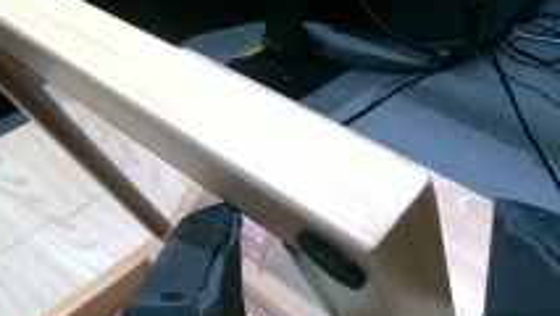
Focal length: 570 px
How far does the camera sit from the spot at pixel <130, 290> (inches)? 13.8 in.
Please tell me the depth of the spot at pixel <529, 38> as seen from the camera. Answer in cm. 180.0 cm.
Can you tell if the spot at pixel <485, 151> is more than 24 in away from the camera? Yes.
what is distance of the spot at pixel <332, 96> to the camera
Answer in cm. 170.0 cm.
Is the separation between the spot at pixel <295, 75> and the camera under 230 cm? Yes.
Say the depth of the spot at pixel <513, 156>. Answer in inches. 55.7 in.
